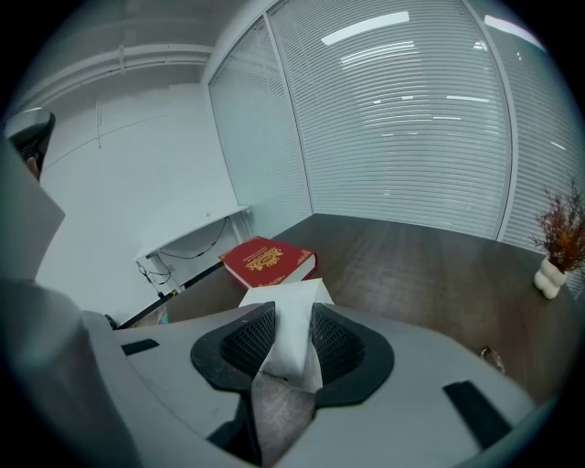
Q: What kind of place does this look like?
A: An indoor room, like an office
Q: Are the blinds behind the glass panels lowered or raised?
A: The blinds are lowered.
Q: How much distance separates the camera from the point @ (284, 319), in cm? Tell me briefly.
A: The z-distance from the camera to the point @ (284, 319) is 10.6cm.
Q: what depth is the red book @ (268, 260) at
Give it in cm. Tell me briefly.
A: From the lens, the red book @ (268, 260) is about 35.1cm away.
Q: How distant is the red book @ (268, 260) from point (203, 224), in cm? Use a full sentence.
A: The straight-line distance between point (203, 224) and the red book @ (268, 260) is 113.9cm.
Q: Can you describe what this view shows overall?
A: A gripper with two black ribbed fingers is in the foreground, with something white between them. Past it are a red item with gold decoration, a small white table with cables near it, and a white vase of reddish-brown dried stems. White walls and large glass panels with blinds enclose the room.
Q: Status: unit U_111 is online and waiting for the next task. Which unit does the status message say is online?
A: The unit that is online is U_111.
